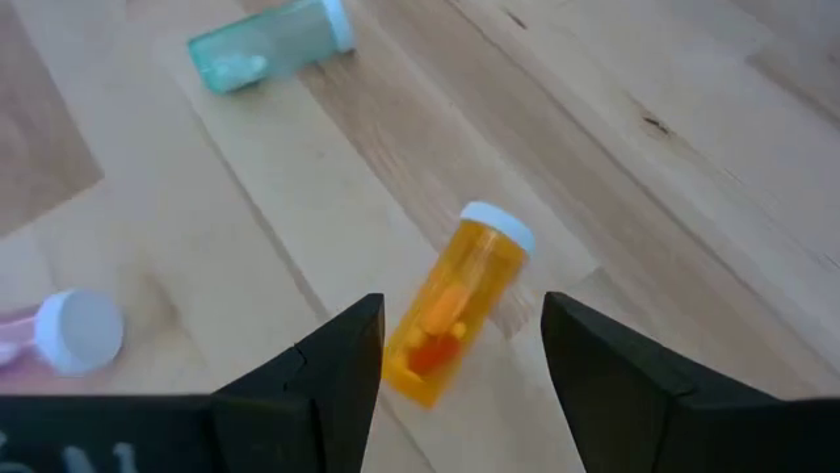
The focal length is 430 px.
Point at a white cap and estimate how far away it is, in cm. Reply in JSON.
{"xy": [479, 212], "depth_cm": 13.3}
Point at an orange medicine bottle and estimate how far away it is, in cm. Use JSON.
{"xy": [486, 255], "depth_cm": 12.9}
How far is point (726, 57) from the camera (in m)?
0.172
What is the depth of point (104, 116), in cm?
18.0
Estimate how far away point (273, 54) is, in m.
0.173
